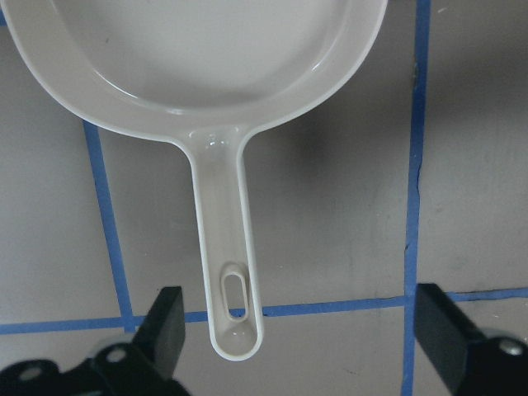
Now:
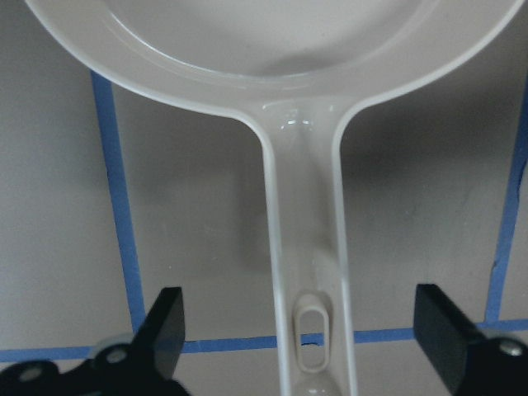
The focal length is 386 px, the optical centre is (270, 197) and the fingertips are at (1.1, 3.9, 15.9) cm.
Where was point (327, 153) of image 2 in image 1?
[234, 165]
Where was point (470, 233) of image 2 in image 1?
[382, 222]
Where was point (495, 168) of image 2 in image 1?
[396, 170]
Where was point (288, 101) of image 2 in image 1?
[208, 128]
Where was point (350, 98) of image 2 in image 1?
[250, 124]
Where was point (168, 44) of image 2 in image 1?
[135, 88]
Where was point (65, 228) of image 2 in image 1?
[64, 226]
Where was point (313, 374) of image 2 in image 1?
[237, 323]
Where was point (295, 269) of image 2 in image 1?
[220, 246]
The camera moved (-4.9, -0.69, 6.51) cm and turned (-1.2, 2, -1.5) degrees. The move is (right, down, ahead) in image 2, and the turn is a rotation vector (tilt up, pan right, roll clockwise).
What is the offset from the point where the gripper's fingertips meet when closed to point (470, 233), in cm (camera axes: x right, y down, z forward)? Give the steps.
In image 1: (382, 222)
Lens distortion: small
With the camera's turn undone = (382, 222) rotated by (1.2, -2, 1.5) degrees = (367, 216)
Disparity in x = 367 - 470 = -103 px
Pixels from centre = 367 - 270 = 97 px
Depth = (focal length * move right - pixels from centre * move ahead) / disparity = (386 * (-4.9) - 97 * 6.51) / (-103) = (-1891.4 - 631.47) / (-103) = -2522.87 / (-103) = 24.5 cm
Right of the camera = (x - centre x) * depth / focal length = (470 - 270) * 24.5 / 386 = 12.7 cm
Down from the camera = (y - centre y) * depth / focal length = (233 - 197) * 24.5 / 386 = 2.3 cm
Offset = (right, down, depth) - fingertips = (12.7, 2.3, 24.5) - (1.1, 3.9, 15.9) = (11.6, -1.6, 8.6) cm
Between the fingers? no
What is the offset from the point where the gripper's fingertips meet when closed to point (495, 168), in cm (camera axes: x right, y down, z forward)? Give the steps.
In image 1: (396, 170)
Lens distortion: small
With the camera's turn undone = (396, 170) rotated by (1.2, -2, 1.5) degrees = (382, 165)
Disparity in x = 382 - 495 = -113 px
Pixels from centre = 382 - 270 = 112 px
Depth = (focal length * move right - pixels from centre * move ahead) / disparity = (386 * (-4.9) - 112 * 6.51) / (-113) = (-1891.4 - 729.12) / (-113) = -2620.52 / (-113) = 23.2 cm
Right of the camera = (x - centre x) * depth / focal length = (495 - 270) * 23.2 / 386 = 13.5 cm
Down from the camera = (y - centre y) * depth / focal length = (168 - 197) * 23.2 / 386 = -1.7 cm
Offset = (right, down, depth) - fingertips = (13.5, -1.7, 23.2) - (1.1, 3.9, 15.9) = (12.4, -5.6, 7.3) cm
Between the fingers? no
